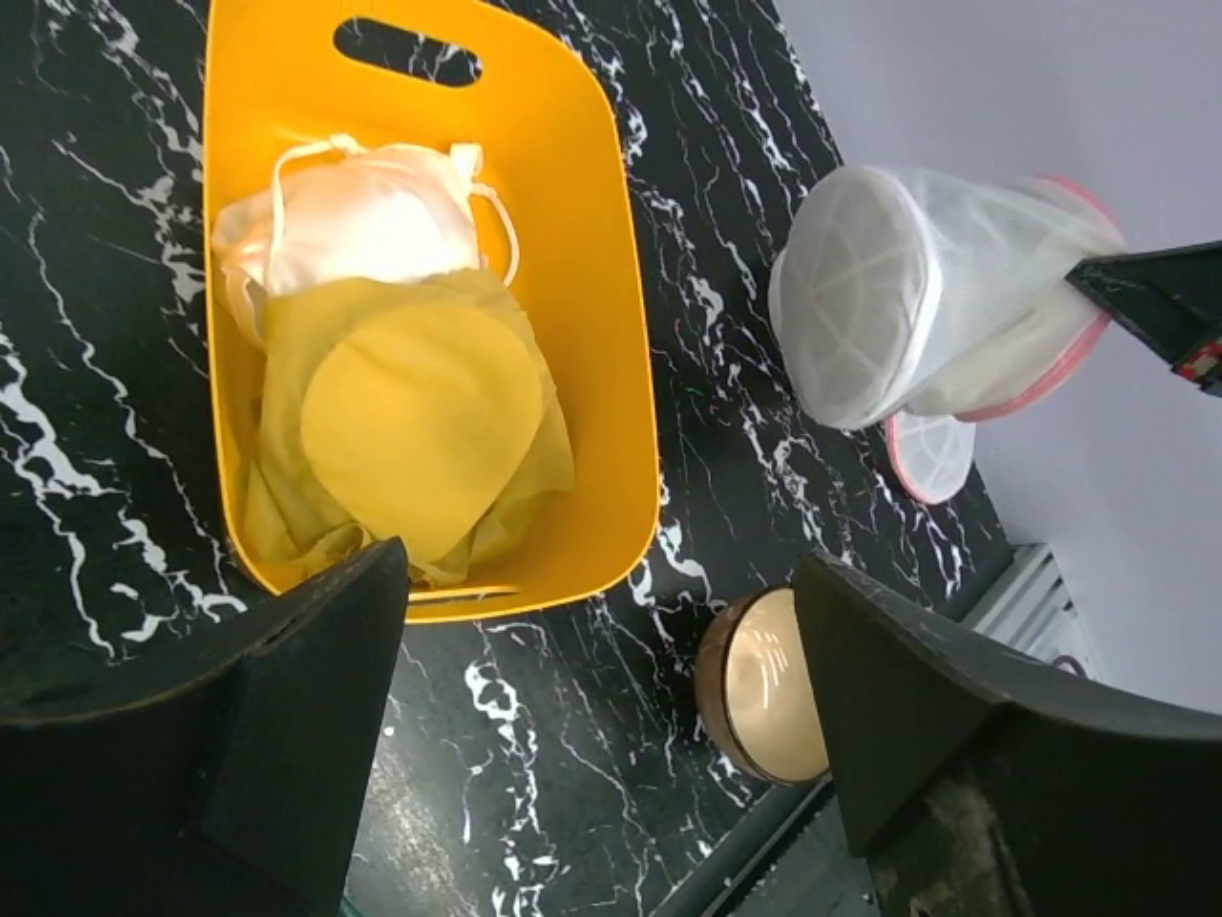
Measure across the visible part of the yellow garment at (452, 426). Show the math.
Actual span ~ 16.0 cm
Opposite edges: (262, 415), (565, 433)
Span in the image = sqrt((565 - 262)**2 + (433 - 415)**2) = 304 px
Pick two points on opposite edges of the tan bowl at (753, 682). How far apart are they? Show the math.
Actual span ~ 11.3 cm
Opposite edges: (735, 603), (772, 780)
Span in the image = sqrt((772 - 735)**2 + (780 - 603)**2) = 181 px
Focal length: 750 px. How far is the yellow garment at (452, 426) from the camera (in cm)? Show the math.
Distance = focal length * actual span / span in the image = 750 * 16.0 / 304 = 39.5 cm
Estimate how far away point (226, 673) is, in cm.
8.0
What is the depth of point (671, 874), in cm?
48.8
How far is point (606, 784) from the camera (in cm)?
47.4
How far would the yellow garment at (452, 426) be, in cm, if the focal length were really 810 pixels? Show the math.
Distance = focal length * actual span / span in the image = 810 * 16.0 / 304 = 42.6 cm
